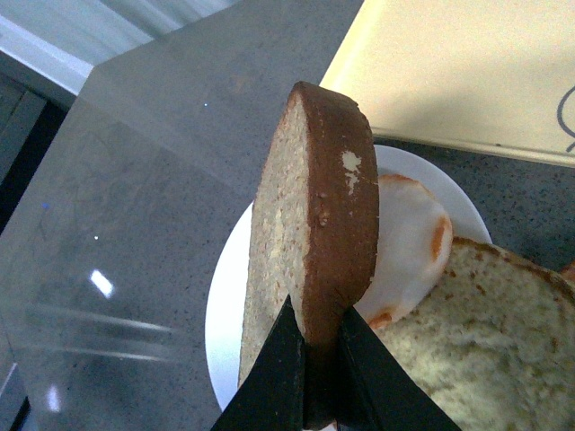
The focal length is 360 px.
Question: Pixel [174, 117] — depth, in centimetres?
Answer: About 54.9 cm.

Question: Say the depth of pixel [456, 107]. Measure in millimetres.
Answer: About 240 mm.

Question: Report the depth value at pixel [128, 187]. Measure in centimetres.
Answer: About 55.1 cm.

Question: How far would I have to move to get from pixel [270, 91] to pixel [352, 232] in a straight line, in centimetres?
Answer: About 35.5 cm.

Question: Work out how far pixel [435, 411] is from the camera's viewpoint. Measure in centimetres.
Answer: About 6.2 cm.

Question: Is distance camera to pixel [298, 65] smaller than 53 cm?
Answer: Yes.

